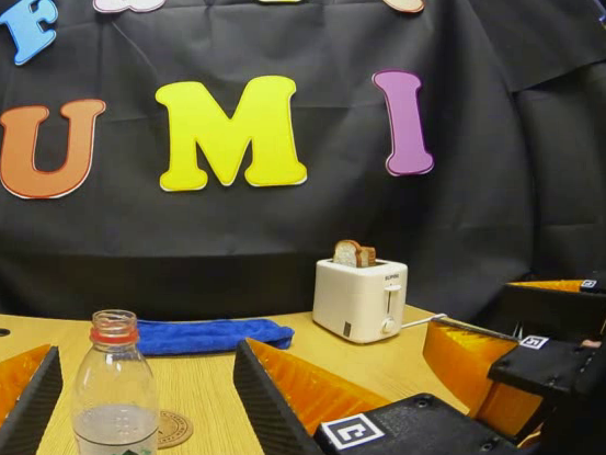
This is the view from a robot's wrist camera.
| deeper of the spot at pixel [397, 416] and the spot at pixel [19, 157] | The spot at pixel [19, 157]. |
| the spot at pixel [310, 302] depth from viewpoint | 0.87 m. |
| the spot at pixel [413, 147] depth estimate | 0.89 m. |
